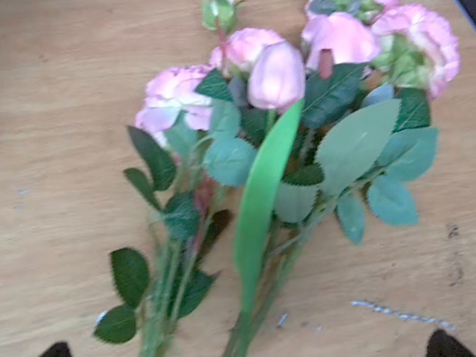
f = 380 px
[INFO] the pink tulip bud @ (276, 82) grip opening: 3.3 cm
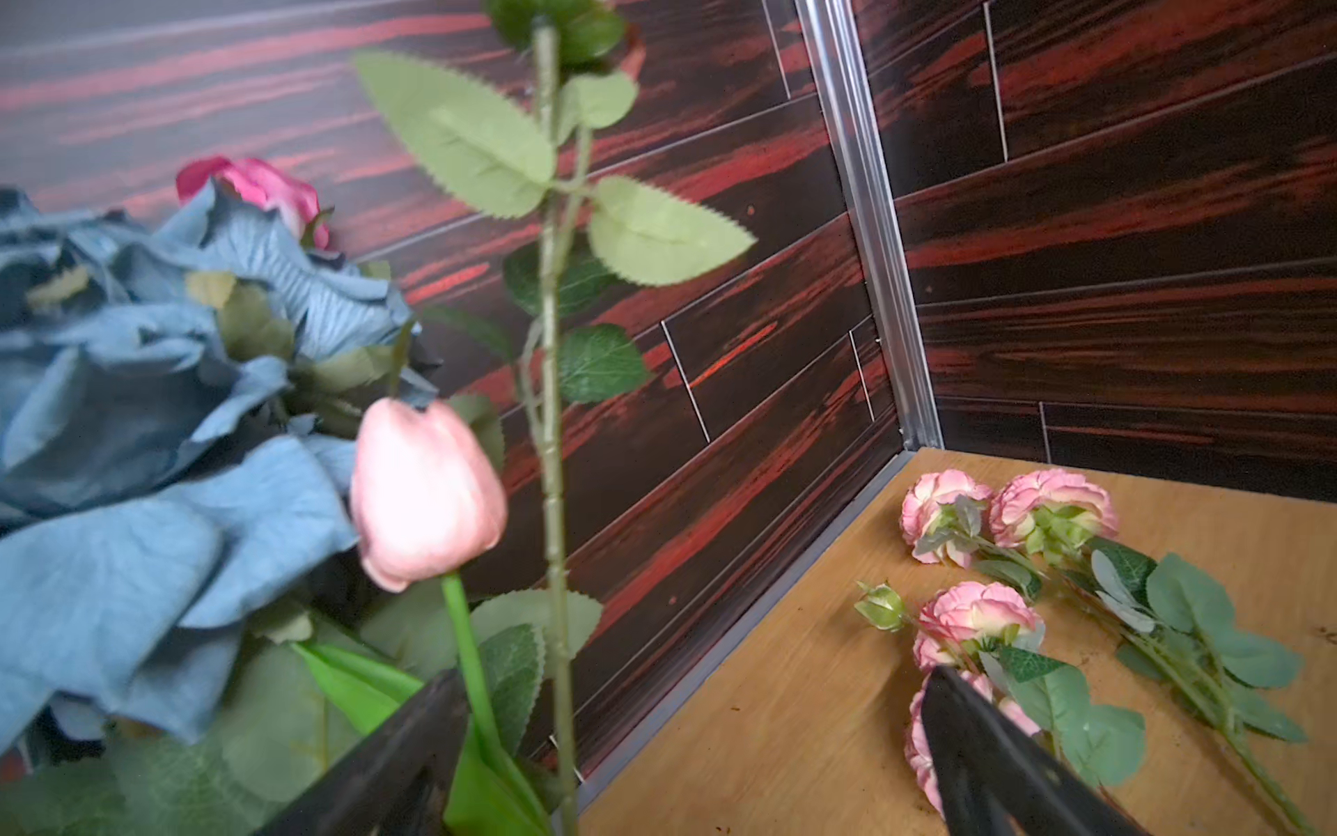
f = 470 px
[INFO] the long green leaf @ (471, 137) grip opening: 2.5 cm
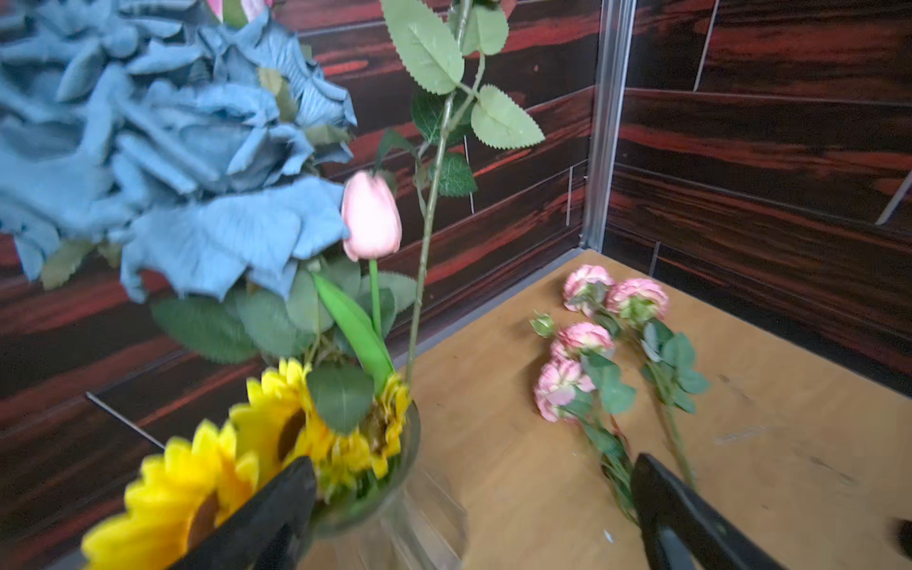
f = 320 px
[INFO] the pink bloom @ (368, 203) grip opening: 2.9 cm
